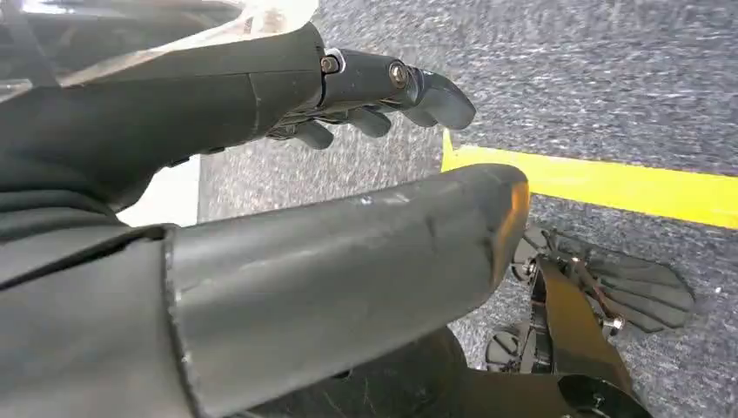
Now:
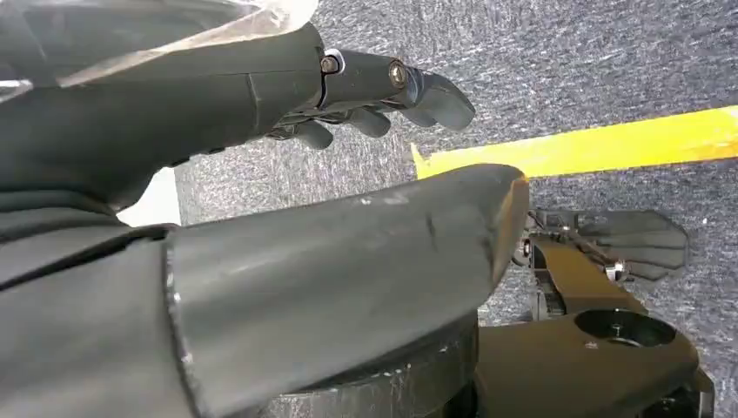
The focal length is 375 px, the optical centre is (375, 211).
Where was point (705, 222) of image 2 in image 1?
[717, 291]
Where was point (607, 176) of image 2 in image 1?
[633, 218]
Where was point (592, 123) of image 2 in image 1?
[635, 160]
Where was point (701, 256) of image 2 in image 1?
[702, 322]
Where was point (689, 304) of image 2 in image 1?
[674, 363]
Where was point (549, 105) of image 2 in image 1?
[596, 130]
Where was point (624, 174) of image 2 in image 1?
[651, 221]
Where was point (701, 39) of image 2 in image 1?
out of view
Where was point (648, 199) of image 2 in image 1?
[668, 253]
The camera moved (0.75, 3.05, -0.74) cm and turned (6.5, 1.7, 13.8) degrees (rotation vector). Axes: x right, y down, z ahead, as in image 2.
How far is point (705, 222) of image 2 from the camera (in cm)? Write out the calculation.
Same point in image 1: (717, 291)
Lens distortion: small
With the camera's turn undone = (717, 291) rotated by (-6.5, -1.7, -13.8) degrees = (717, 250)
Parallax in y = 250 − 222 = 28 px
Pixels from centre = 250 − 211 = 39 px
Depth = (focal length × move down − pixels from centre × move ahead) / parallax = (375 × 3.05 − 39 × (-0.74)) / 28 = (1143.75 − (-28.86)) / 28 = 1172.61 / 28 = 41.9 cm
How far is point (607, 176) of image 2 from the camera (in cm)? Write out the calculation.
Same point in image 1: (633, 218)
Lens distortion: small
With the camera's turn undone = (633, 218) rotated by (-6.5, -1.7, -13.8) degrees = (616, 200)
Parallax in y = 200 − 176 = 24 px
Pixels from centre = 200 − 211 = -11 px
Depth = (focal length × move down − pixels from centre × move ahead) / parallax = (375 × 3.05 − (-11) × (-0.74)) / 24 = (1143.75 − 8.14) / 24 = 1135.61 / 24 = 47.3 cm
